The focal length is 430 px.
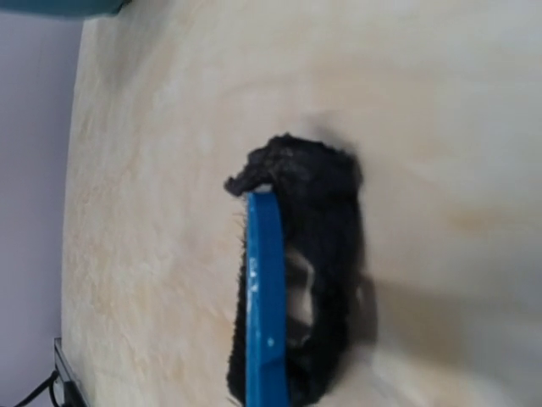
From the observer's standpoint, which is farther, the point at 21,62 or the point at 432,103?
the point at 21,62

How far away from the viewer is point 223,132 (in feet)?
0.700

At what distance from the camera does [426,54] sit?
0.394 feet

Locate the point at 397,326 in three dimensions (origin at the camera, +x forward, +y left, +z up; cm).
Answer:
(12.5, -4.0, -3.7)

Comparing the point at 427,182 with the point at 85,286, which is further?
the point at 85,286

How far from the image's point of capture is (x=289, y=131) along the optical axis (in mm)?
171

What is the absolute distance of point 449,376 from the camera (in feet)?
0.360

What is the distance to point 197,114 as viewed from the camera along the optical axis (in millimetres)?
237

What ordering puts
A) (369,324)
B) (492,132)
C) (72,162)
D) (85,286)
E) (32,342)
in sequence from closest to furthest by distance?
(492,132) < (369,324) < (85,286) < (72,162) < (32,342)

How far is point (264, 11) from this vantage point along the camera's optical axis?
189 millimetres

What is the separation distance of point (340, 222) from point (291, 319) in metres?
0.048

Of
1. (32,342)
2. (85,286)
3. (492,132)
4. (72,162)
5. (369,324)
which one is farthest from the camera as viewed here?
(32,342)

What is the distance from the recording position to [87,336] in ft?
1.408

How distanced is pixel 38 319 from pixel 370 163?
0.601 meters

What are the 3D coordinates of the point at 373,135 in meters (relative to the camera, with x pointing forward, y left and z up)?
(0.136, -0.034, 0.022)

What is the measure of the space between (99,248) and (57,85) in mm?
307

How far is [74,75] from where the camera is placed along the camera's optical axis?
1.901 feet

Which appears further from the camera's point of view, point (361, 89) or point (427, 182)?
point (361, 89)

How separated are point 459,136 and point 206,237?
0.144 m

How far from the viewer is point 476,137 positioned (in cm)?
10.7

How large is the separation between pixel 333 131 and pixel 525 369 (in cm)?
9.7

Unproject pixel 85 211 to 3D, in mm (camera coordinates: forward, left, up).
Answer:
(449, 198, -9)

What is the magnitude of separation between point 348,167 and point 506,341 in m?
0.072
